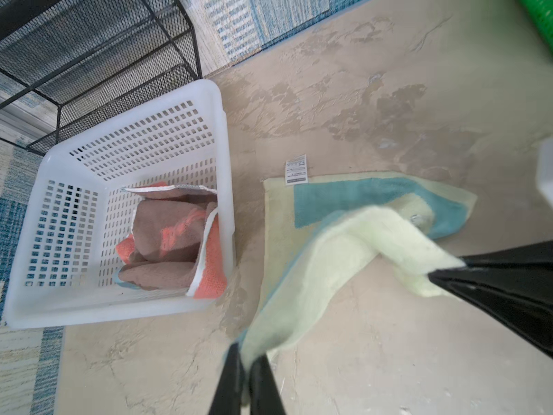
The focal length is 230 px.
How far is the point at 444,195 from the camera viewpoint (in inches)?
11.28

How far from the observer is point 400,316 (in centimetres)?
26.5

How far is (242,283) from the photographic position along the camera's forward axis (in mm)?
314

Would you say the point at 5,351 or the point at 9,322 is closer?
the point at 9,322

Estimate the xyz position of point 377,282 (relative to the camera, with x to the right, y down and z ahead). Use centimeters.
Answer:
(11.0, 7.8, 27.8)

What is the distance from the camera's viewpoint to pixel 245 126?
15.23 inches

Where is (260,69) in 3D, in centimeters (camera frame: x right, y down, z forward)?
(-3.1, -23.4, 41.3)

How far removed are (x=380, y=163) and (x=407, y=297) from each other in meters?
0.150

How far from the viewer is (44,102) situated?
398 mm

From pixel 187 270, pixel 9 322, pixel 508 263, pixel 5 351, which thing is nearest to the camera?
pixel 508 263

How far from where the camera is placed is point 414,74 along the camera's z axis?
0.336m

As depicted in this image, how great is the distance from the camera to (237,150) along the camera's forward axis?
0.377 meters

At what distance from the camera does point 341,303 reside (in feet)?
0.920

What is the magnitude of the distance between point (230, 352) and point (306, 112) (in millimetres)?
342

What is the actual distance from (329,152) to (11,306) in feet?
1.572

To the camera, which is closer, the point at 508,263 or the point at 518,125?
the point at 508,263

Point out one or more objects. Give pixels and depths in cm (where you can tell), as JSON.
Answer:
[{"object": "white basket", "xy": [108, 309], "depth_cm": 23.5}, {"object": "teal towel", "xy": [377, 194]}, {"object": "table", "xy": [395, 341], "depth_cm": 26.0}]

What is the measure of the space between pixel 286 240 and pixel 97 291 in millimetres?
327
